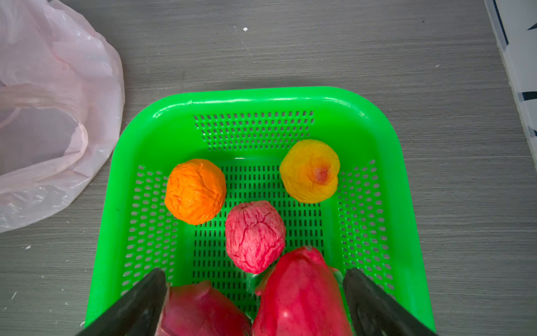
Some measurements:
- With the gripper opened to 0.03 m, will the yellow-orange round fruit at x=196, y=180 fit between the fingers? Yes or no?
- No
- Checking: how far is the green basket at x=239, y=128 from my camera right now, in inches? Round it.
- About 9 in
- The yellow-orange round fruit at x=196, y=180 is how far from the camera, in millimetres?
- About 202 mm
